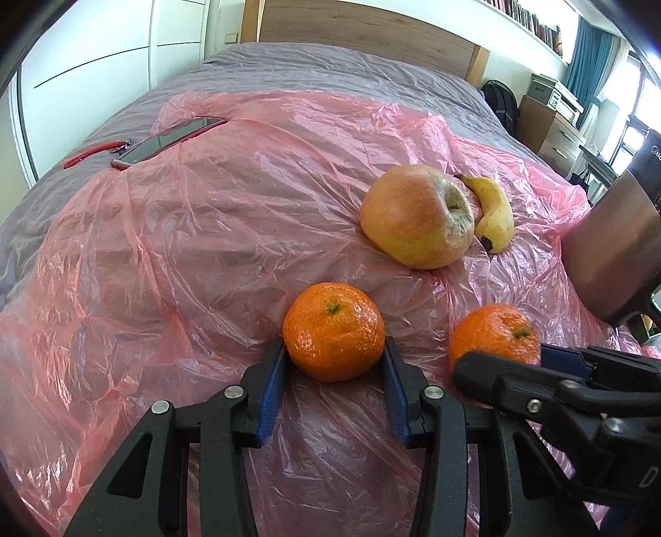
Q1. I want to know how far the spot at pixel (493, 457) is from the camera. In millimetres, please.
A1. Somewhere near 49mm.

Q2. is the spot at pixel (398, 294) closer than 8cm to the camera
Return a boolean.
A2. False

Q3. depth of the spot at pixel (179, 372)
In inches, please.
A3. The depth is 3in.

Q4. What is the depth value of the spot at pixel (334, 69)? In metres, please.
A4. It's about 0.78m away.

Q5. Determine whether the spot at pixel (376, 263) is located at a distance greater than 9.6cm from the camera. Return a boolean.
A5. True

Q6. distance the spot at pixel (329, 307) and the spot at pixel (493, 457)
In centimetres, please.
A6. Somewhere around 8cm.

